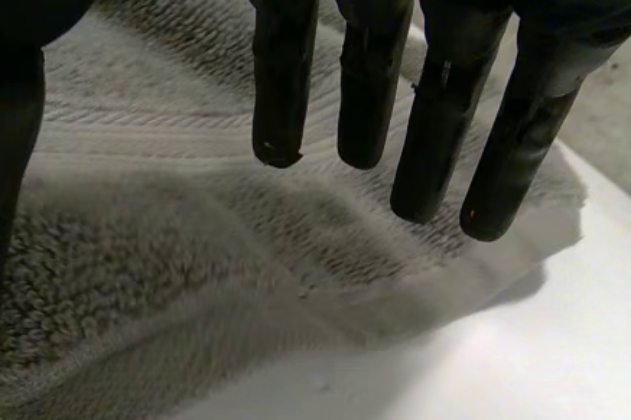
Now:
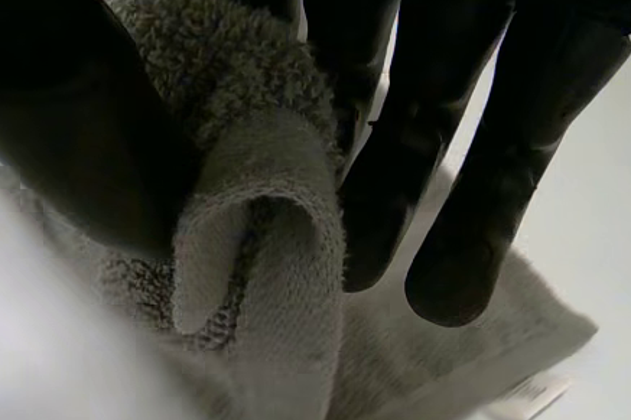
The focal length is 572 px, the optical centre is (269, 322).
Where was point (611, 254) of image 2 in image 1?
[608, 315]
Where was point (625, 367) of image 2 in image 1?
out of view
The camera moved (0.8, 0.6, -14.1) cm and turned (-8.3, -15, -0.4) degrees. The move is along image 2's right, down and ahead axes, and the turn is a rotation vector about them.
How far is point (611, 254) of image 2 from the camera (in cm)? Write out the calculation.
In image 1: (608, 315)
Lens distortion: small
Without the rotation = (608, 315) rotated by (8.3, 15, 0.4) degrees = (862, 223)
Shift in x = 862 - 611 = 251 px
Pixels from centre = 862 - 269 = 593 px
Depth = (focal length × move right - pixels from centre × move ahead) / shift = (572 × 0.8 - 593 × (-14.1)) / 251 = (457.6 - (-8361.3)) / 251 = 8818.9 / 251 = 35.1 cm
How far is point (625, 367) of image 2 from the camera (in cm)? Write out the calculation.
In image 1: out of view, so can't triangulate
Depth by eye ≈ 29.9 cm
